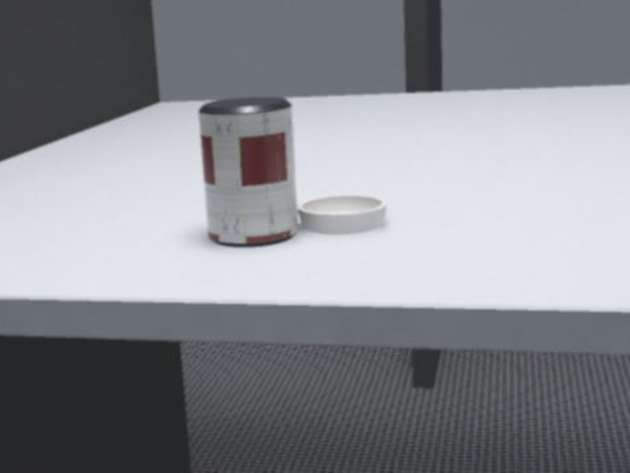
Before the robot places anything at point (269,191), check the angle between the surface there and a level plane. ~90°.
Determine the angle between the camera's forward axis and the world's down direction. ~76°.
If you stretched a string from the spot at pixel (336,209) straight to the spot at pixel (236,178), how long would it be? ~132 millimeters.
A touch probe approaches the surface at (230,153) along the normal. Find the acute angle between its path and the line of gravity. ~90°.
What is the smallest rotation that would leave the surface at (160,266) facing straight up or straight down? ~0°.
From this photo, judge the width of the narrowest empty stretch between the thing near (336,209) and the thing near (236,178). ~4 millimeters.
